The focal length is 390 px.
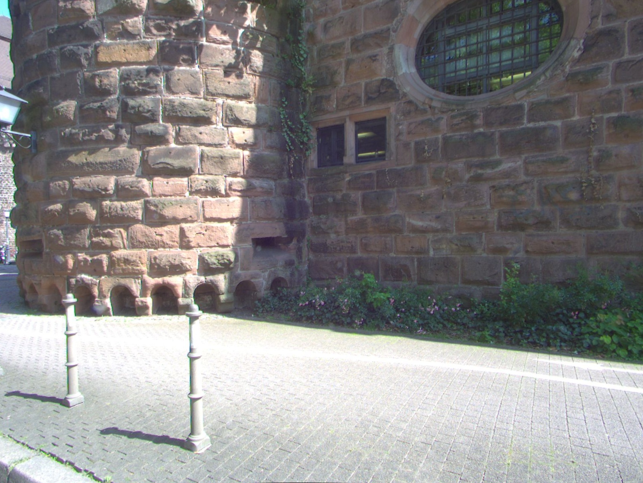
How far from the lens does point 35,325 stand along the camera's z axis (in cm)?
600

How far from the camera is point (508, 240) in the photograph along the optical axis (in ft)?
21.1

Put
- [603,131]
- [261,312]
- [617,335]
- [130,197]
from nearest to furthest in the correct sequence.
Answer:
[617,335]
[603,131]
[130,197]
[261,312]

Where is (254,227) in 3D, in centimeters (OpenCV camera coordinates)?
(-125, -25, 724)

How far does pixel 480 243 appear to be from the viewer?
6.64 m

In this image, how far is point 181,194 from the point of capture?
6685mm

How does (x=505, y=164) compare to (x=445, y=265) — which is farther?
(x=445, y=265)

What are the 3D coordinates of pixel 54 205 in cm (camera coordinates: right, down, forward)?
(-473, -61, 672)

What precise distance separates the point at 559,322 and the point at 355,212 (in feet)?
12.3

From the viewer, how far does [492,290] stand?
6.56m

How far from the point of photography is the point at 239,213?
23.2ft

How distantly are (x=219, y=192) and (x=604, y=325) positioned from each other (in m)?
5.89

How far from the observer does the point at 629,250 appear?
5751mm

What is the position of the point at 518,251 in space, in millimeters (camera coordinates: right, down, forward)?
(3087, 161, 6406)

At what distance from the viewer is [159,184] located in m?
6.62

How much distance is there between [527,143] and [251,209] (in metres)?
4.62

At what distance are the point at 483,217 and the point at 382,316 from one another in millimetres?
2287

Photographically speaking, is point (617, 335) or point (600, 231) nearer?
point (617, 335)

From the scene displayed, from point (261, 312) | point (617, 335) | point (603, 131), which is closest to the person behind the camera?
point (617, 335)

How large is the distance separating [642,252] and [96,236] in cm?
833

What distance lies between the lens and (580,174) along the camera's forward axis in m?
6.02

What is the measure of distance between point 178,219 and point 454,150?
15.8 feet

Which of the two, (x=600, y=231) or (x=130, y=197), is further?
(x=130, y=197)
